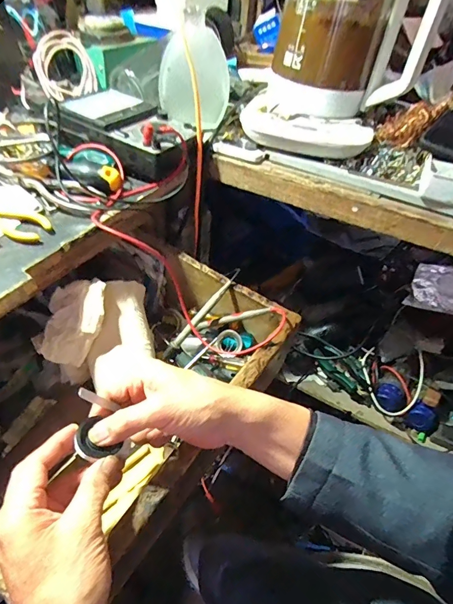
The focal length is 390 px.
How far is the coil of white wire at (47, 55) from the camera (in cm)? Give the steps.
Opposite edges: (53, 30), (75, 98)
Real size ≈ 10.5 cm
Size in the image = √((75 - 53)² + (98 - 30)²) = 71 px
Distance = focal length · real size / size in the image = 390 · 10.5 / 71 = 57.7 cm
